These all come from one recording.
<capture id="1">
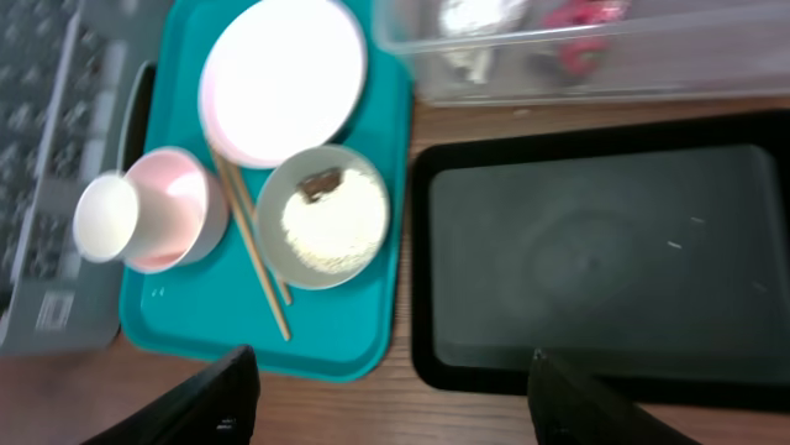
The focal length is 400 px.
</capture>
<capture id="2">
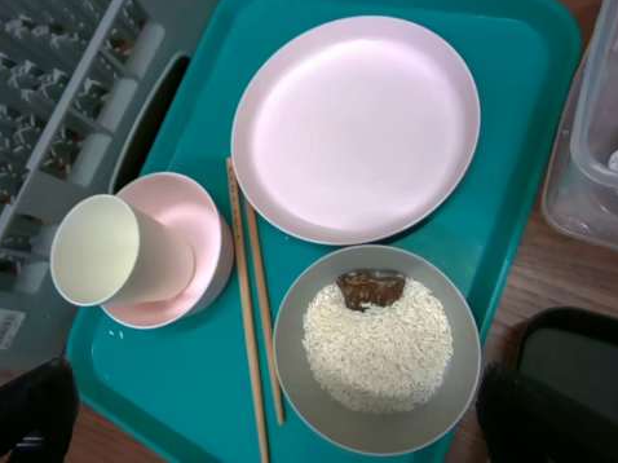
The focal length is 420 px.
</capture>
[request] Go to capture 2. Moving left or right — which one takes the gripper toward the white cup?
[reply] left
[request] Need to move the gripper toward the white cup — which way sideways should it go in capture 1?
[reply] left
